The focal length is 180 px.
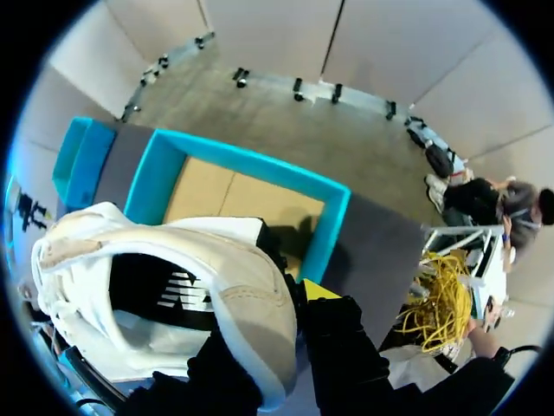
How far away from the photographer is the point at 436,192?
3.961 ft

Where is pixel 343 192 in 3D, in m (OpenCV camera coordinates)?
(0.082, -0.031, 0.268)

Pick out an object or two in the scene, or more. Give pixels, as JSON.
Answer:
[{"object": "pale shoe", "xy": [173, 261]}]

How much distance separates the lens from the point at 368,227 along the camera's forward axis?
40.5 cm

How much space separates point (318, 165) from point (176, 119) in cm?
126.0

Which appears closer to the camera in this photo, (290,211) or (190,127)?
(290,211)

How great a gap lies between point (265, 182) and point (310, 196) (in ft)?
0.337

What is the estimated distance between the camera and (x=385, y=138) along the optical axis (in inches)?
49.87

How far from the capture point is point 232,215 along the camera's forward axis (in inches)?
15.21

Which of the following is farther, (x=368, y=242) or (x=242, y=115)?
(x=242, y=115)

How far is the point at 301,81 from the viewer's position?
126.6 centimetres

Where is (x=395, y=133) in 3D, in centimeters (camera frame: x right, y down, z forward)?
(92.1, -69.6, 127.8)

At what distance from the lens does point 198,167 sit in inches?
15.32

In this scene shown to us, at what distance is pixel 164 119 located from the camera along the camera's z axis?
1.185 metres

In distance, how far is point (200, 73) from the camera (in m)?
1.245

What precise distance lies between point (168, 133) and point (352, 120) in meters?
1.377

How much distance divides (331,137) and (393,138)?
1.894 ft

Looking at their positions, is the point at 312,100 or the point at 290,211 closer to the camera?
the point at 290,211
